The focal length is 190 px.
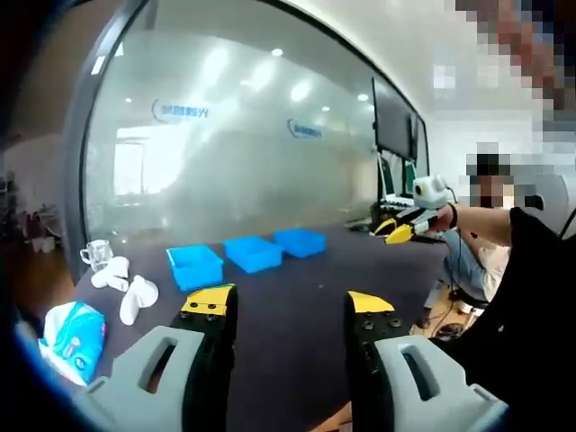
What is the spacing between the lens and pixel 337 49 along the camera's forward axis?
108.6 cm

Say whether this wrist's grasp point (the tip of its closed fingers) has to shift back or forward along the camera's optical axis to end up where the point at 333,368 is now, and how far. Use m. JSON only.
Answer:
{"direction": "forward", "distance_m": 0.047}

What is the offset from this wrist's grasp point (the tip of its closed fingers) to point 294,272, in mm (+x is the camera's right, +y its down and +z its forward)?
(5, 112, 346)

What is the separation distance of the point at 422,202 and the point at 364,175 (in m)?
1.079

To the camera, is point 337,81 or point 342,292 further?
point 337,81

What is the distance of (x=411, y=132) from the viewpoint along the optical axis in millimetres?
1036

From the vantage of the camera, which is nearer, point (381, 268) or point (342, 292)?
point (342, 292)

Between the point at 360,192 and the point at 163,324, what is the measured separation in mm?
1368

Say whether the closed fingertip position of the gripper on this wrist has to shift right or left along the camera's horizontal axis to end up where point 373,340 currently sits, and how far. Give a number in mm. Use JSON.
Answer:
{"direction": "right", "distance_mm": 35}

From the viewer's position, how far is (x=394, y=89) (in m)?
1.754

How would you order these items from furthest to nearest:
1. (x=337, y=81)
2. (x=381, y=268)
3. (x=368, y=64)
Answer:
(x=368, y=64) > (x=337, y=81) > (x=381, y=268)

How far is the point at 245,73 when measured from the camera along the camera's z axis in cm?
70.2

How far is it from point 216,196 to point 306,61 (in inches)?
37.45

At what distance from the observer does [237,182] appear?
761mm

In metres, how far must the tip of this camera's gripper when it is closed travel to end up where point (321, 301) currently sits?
0.252

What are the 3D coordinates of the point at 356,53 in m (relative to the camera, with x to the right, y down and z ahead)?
(0.579, -1.420, 1.252)

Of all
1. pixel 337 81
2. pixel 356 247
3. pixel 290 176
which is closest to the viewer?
pixel 356 247

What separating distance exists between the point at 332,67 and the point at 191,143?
1.095m

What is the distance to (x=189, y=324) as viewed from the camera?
64mm

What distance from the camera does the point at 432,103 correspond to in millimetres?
1947

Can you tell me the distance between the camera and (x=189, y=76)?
0.550m

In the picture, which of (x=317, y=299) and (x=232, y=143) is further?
(x=232, y=143)

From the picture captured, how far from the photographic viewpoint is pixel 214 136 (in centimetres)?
67.2

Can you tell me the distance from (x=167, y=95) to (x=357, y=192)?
127.6 centimetres

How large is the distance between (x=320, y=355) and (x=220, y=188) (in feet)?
2.209

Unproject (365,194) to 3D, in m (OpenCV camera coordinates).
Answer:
(0.556, -0.105, 1.402)

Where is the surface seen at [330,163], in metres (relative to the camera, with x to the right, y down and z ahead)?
(0.222, -0.270, 1.111)
